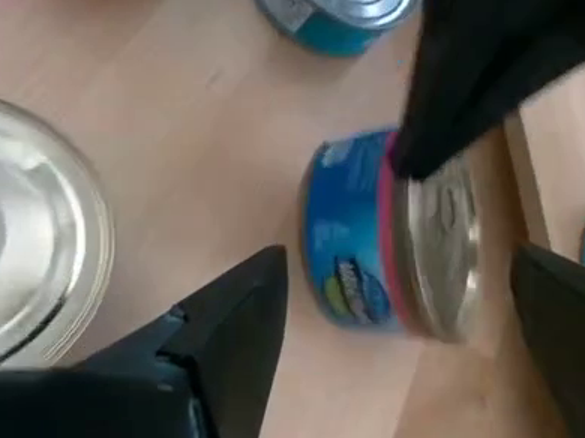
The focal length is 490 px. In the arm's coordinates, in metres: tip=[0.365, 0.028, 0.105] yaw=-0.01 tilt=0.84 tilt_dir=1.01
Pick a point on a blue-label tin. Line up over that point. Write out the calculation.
Blue-label tin: pixel (387, 249)
Spot straight below the gripper: (234, 305)
Error right in the image ~ 0.023 m
Error up in the image ~ 0.012 m
Image right, in the arm's axes = (cos(yaw), sin(yaw)) = (cos(-0.01), sin(-0.01)) = (1.000, -0.010)
Image up, in the arm's axes = (-sin(yaw), cos(yaw)) = (0.010, 1.000)
Move = error right * image right + error up * image up = 0.023 * (1.000, -0.010) + 0.012 * (0.010, 1.000) = (0.023, 0.012) m
New position = tip + move = (0.365, 0.028) + (0.023, 0.012) = (0.388, 0.040) m
Distance to move = sqrt(0.023**2 + 0.012**2) = 0.026 m
Lined up to begin with (within 0.02 m)? 0.026 >= 0.02, so no
